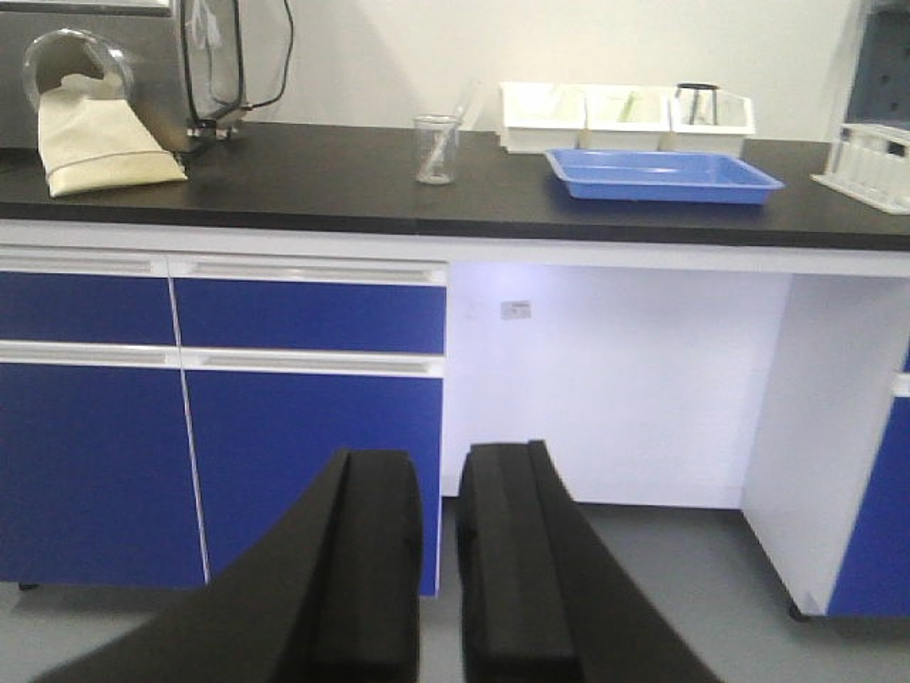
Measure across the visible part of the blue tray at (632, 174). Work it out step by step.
Actual size ≈ 32.4 cm
Edges: (554, 172), (776, 180)
Size in pixels = √((776 − 554)² + (180 − 172)²) = 222 px
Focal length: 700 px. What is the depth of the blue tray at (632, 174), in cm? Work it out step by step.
Depth = focal length × actual size ÷ size in pixels = 700 × 32.4 ÷ 222 = 102.2 cm
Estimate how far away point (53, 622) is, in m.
1.219
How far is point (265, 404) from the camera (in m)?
1.049
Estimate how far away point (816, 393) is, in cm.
122.9
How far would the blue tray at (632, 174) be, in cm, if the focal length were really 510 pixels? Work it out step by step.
Depth = focal length × actual size ÷ size in pixels = 510 × 32.4 ÷ 222 = 74.4 cm
